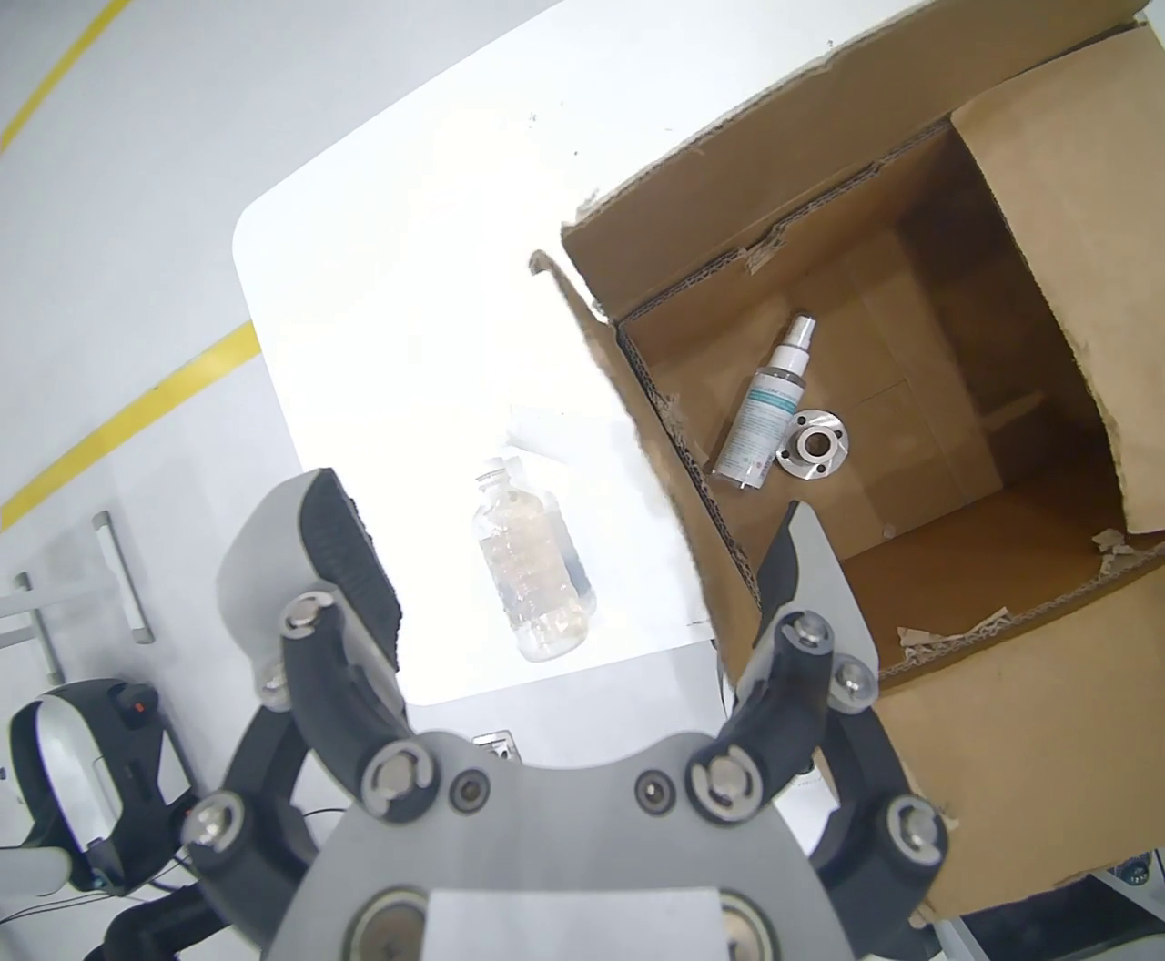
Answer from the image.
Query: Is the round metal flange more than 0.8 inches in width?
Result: Yes.
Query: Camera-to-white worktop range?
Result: Approximately 16.0 inches.
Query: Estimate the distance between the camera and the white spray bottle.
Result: Approximately 13.1 inches.
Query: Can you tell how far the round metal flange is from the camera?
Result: Approximately 13.6 inches.
